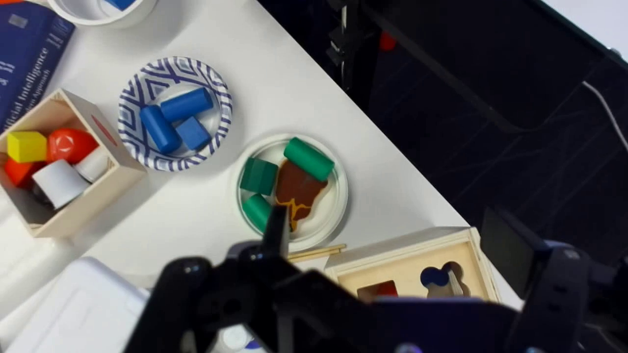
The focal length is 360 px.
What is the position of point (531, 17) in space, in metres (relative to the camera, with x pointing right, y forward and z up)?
(0.196, 0.330, 0.147)

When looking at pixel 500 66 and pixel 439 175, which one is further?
pixel 439 175

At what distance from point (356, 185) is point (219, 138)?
0.185 metres

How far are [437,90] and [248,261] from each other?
1279 millimetres

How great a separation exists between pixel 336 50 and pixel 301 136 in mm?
116

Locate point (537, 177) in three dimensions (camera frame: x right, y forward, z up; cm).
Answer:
(75.1, 122.7, 0.0)

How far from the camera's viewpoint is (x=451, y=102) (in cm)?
125.6

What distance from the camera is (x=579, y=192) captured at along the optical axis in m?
1.213

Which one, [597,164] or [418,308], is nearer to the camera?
[418,308]

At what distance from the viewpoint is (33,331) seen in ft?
1.156

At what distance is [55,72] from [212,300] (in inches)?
22.48

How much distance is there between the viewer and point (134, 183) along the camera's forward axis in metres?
0.487

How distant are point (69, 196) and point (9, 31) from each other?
259mm

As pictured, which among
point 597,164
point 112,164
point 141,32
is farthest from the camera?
point 597,164

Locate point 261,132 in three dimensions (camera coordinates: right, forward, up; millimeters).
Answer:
(-75, 487, 61)

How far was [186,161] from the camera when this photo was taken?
0.448 m

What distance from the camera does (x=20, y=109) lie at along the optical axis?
491 mm

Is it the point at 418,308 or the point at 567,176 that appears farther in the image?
the point at 567,176

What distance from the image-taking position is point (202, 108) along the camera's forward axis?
0.476 m

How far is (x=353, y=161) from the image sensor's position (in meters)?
0.473

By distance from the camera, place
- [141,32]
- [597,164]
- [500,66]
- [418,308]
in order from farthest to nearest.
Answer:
[597,164], [141,32], [500,66], [418,308]

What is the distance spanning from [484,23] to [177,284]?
0.349 metres

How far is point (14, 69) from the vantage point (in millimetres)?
478
